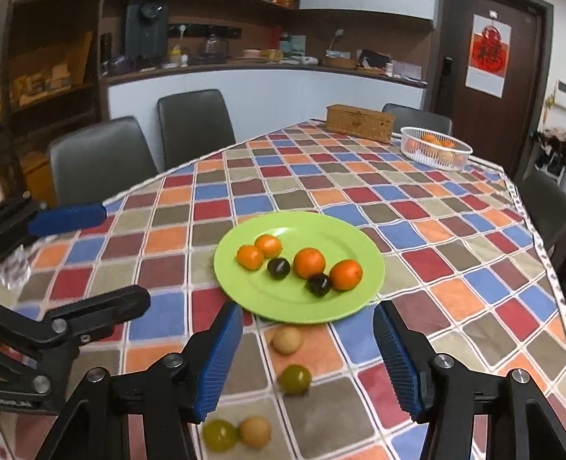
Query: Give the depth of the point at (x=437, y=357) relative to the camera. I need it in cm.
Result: 7.5
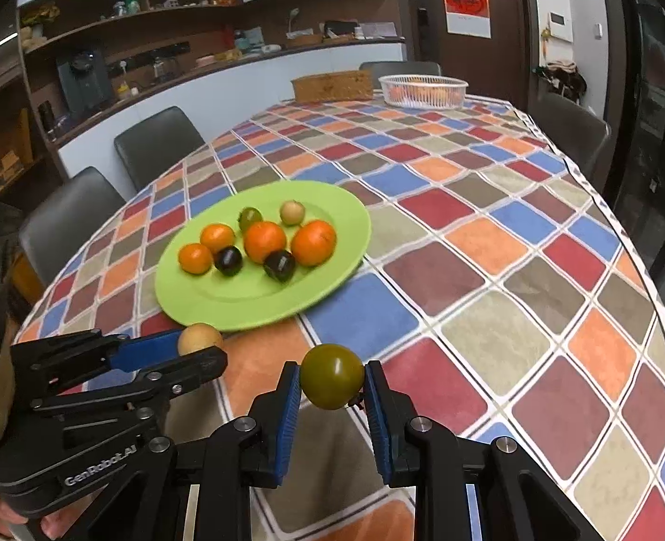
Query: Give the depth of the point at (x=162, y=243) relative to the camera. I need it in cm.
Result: 33.6
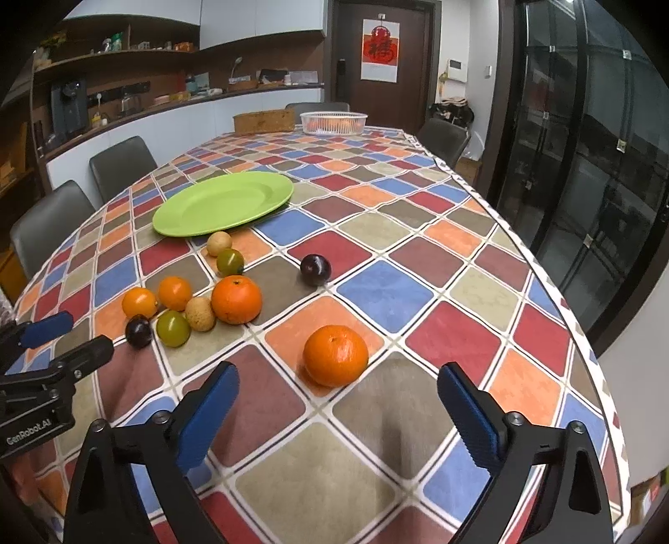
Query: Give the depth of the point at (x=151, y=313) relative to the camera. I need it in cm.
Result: 18.1
